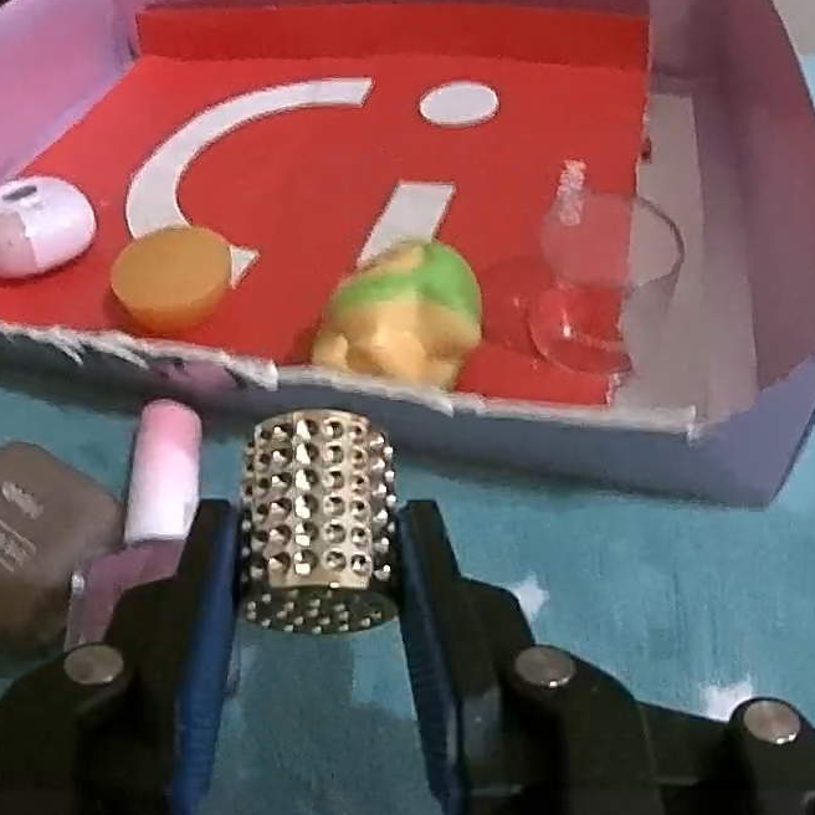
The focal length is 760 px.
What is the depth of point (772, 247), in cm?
18.5
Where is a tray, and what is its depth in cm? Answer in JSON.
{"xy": [804, 165], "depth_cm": 15.7}
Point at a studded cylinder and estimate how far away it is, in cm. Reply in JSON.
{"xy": [319, 522], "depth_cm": 10.9}
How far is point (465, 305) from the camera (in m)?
0.175
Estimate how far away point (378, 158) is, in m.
0.285
